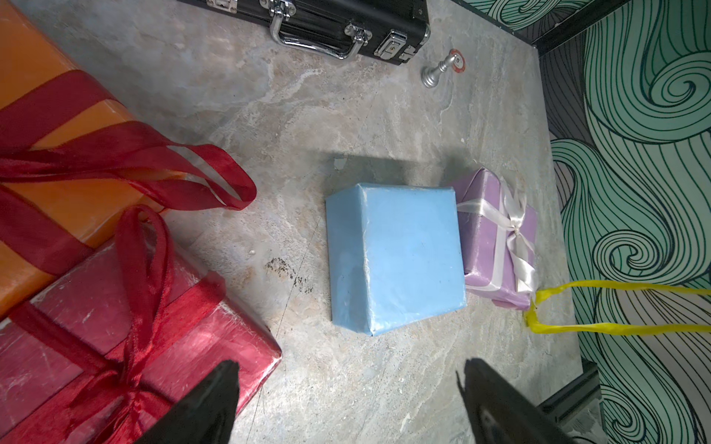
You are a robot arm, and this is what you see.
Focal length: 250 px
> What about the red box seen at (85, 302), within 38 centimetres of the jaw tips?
Yes
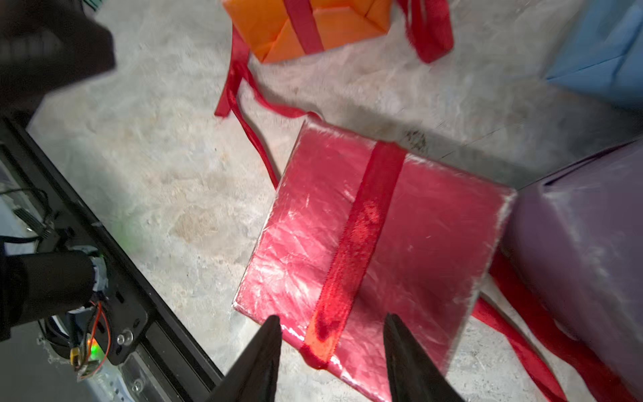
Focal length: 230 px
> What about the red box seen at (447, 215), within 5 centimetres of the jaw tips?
No
